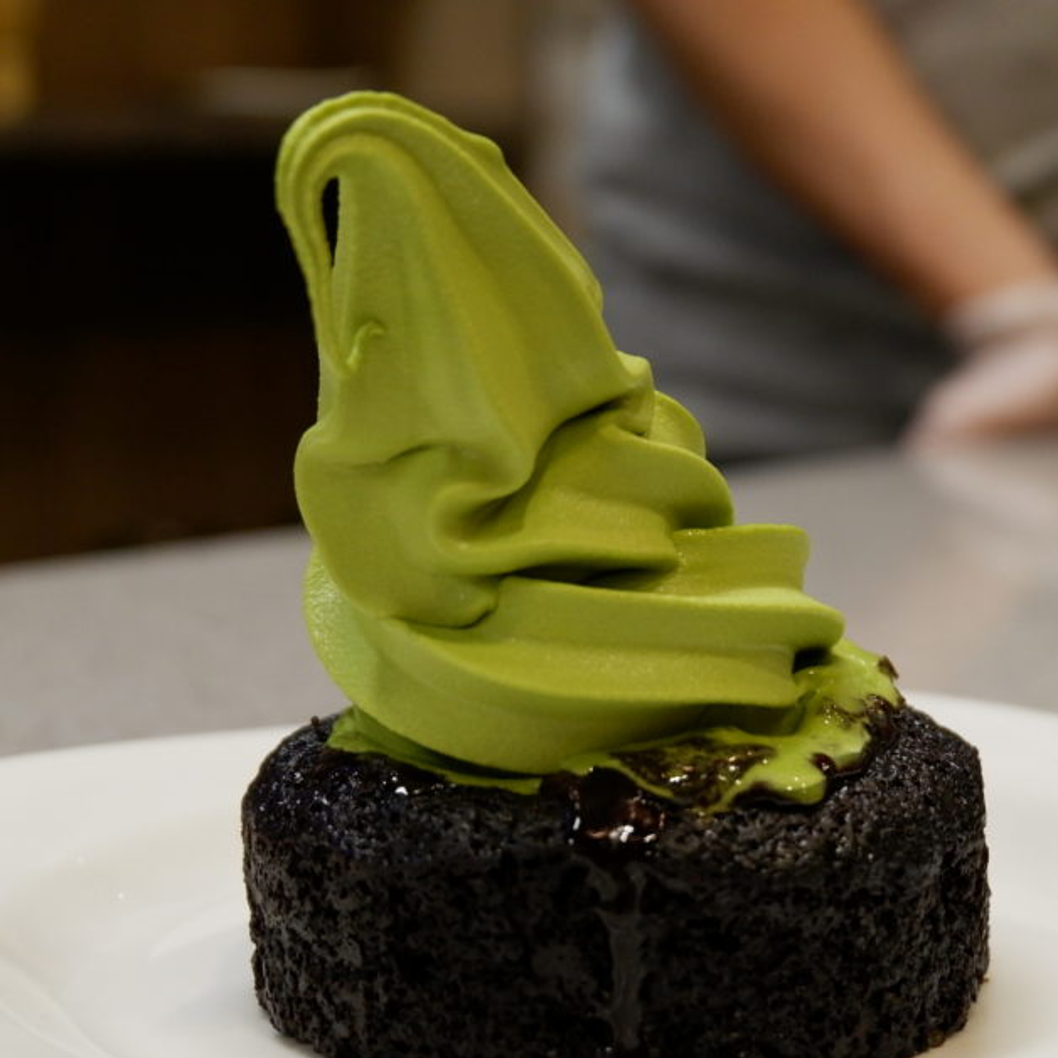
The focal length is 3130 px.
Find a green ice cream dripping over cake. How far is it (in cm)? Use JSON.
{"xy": [529, 502], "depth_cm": 36.7}
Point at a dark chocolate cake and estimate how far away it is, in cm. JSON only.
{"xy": [617, 920], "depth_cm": 34.9}
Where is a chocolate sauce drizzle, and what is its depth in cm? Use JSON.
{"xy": [620, 910], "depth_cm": 34.9}
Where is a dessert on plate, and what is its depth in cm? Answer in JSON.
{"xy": [571, 699], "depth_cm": 35.4}
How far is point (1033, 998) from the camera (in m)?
0.38
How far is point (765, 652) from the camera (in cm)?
36.9
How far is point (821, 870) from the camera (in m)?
0.35
